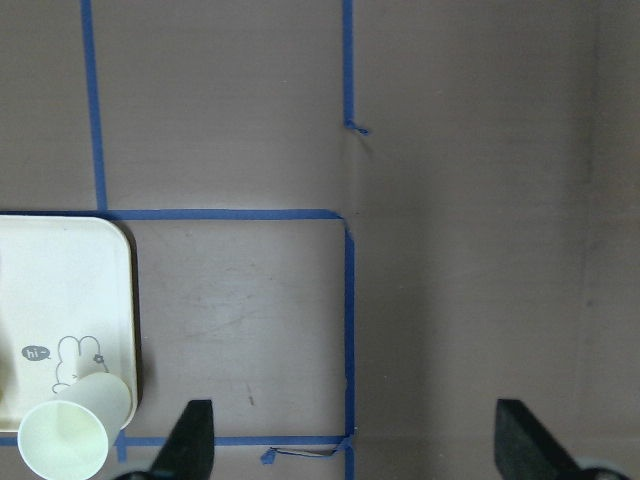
Query: For the cup, what's the left/right correction for the gripper?
Result: Left: 23.0 centimeters.
Query: What vertical correction in the tool frame aligns the tool tip with the cup?
Result: Down: 13.2 centimeters.
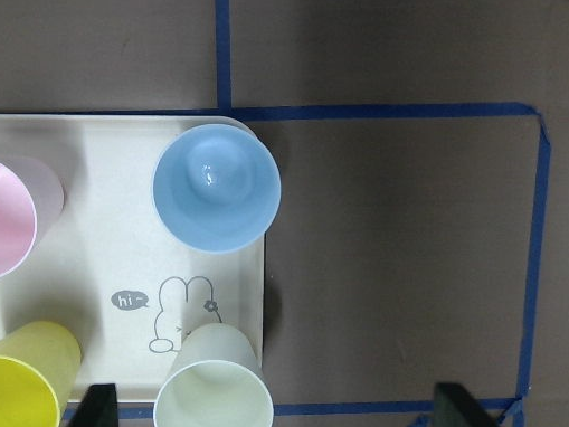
Query: For the cup at (2, 402), what's the left/right correction for the gripper?
Result: Left: 18.3 centimeters.
Query: What vertical correction in the tool frame aligns the tool tip with the cup at (2, 402)?
Result: Down: 10.5 centimeters.
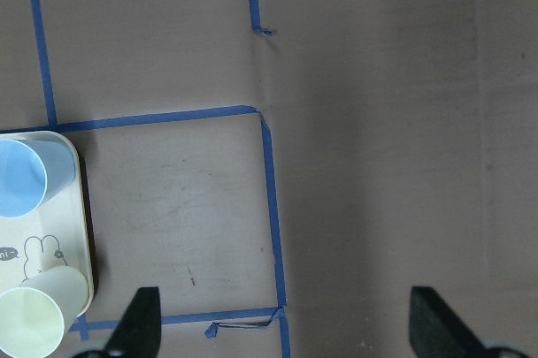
Query: For the cup at (31, 316), what's the left/right correction for the gripper?
Result: Left: 26.8 centimeters.
Query: What vertical correction in the tool frame aligns the tool tip with the cup at (31, 316)?
Result: Down: 16.5 centimeters.
